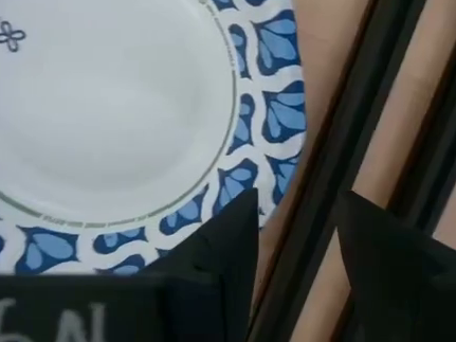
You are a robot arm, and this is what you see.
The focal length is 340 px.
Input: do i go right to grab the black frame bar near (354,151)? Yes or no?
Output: yes
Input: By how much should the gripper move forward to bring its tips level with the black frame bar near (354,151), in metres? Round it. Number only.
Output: 0.07
